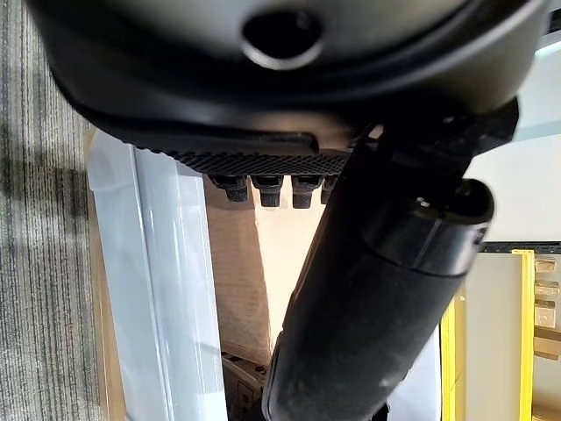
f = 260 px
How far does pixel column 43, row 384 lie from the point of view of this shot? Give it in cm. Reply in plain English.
It's roughly 42.0 cm from the lens.
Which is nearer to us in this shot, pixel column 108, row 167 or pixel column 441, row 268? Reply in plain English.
Pixel column 441, row 268, it seems.
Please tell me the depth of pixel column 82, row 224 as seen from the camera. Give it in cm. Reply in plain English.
Looks like 46.2 cm.
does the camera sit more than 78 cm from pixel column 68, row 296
no
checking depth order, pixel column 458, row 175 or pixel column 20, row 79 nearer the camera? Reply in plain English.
Pixel column 458, row 175 is closest.
